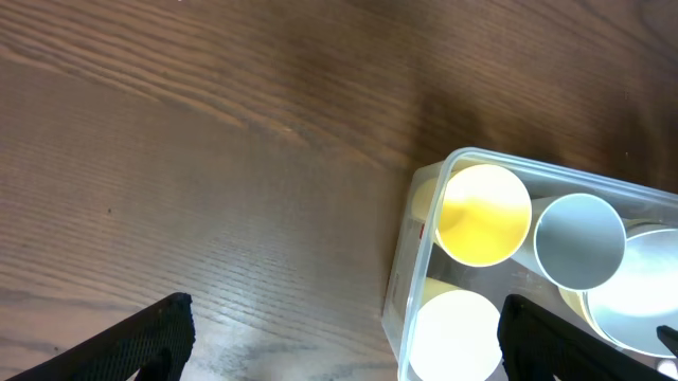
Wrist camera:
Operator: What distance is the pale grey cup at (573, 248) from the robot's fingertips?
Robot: 284mm
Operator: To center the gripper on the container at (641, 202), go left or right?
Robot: right
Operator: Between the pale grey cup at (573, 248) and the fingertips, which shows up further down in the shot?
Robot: the fingertips
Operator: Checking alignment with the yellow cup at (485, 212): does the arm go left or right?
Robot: right
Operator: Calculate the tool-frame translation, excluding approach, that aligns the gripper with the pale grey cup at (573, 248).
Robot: 201mm right and 102mm down
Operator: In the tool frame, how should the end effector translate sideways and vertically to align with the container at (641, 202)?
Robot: 238mm right and 55mm down
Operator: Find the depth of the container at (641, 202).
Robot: 270mm
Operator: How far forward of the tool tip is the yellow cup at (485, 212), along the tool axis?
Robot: 193mm
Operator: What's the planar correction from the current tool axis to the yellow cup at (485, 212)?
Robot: 127mm right and 78mm down
